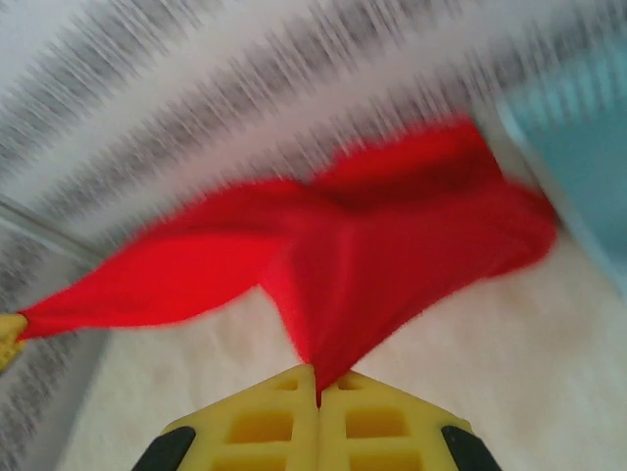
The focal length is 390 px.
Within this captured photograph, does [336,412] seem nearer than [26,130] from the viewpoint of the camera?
Yes

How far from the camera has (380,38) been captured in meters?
0.415

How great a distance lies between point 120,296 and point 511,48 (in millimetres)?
488

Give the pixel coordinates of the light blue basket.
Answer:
(584, 156)

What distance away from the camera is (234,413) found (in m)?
0.069

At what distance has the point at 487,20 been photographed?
1.266ft

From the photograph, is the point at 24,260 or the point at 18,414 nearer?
the point at 18,414

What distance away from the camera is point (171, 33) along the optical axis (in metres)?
0.436

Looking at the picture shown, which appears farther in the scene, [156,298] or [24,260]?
[24,260]

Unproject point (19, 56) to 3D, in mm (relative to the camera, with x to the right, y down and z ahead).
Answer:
(-374, -232, 484)

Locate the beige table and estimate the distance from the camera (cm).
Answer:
[509, 373], 34.1 cm

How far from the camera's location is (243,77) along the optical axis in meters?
0.473

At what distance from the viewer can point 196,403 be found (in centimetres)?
55.5

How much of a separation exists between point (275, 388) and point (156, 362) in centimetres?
66.8

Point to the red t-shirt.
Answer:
[392, 245]

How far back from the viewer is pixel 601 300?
0.328 metres

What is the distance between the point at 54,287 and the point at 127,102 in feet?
1.609

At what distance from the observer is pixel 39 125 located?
57.7 cm

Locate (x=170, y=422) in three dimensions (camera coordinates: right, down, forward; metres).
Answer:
(-0.212, 0.270, 0.566)

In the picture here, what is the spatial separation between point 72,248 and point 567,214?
0.900 meters
